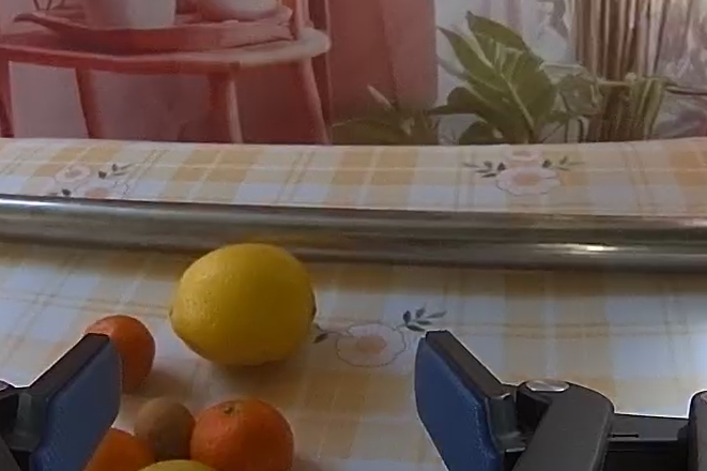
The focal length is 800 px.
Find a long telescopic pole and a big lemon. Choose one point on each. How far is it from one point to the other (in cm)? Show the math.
Long telescopic pole: at (414, 230), depth: about 38.1 cm
Big lemon: at (245, 303), depth: about 32.4 cm
Gap in the image plane: about 8.3 cm
Depth gap = 38.1 - 32.4 = 5.7 cm
Total distance = sqrt(gap in the image plane^2 + depth gap^2) = sqrt(8.3^2 + 5.7^2) = 10.1 cm
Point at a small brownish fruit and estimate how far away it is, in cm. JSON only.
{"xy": [163, 426], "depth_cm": 29.3}
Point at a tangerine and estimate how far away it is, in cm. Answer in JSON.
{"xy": [245, 440], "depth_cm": 27.3}
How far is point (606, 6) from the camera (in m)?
0.68
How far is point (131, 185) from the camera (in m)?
0.51
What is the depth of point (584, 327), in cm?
33.4
